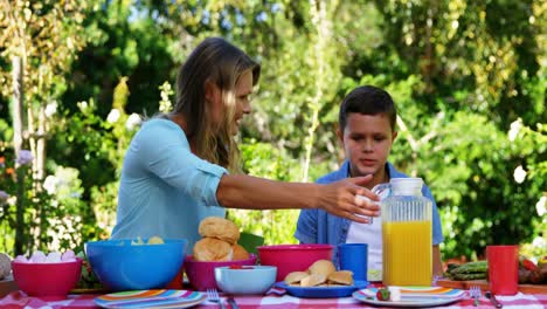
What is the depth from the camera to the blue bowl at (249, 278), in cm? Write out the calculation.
Opposite edges: (215, 280), (276, 279)
Real span across the view ≈ 12.4 cm
Apparent span = sqrt((276 - 215)^2 + (280 - 279)^2) = 61 px
Focal length ≈ 850 px
Distance = focal length * real span / apparent span = 850 * 12.4 / 61 = 172.8 cm
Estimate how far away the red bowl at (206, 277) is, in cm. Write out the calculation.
Opposite edges: (183, 265), (256, 263)
Real span across the view ≈ 15.8 cm
Apparent span = sqrt((256 - 183)^2 + (265 - 263)^2) = 73 px
Distance = focal length * real span / apparent span = 850 * 15.8 / 73 = 184.0 cm
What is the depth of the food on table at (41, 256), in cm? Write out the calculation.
Opposite edges: (15, 257), (76, 256)
Real span across the view ≈ 13.0 cm
Apparent span = sqrt((76 - 15)^2 + (257 - 256)^2) = 61 px
Distance = focal length * real span / apparent span = 850 * 13.0 / 61 = 181.1 cm
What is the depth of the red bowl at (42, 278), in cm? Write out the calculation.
Opposite edges: (13, 279), (80, 276)
Real span across the view ≈ 13.9 cm
Apparent span = sqrt((80 - 13)^2 + (279 - 276)^2) = 67 px
Distance = focal length * real span / apparent span = 850 * 13.9 / 67 = 176.3 cm
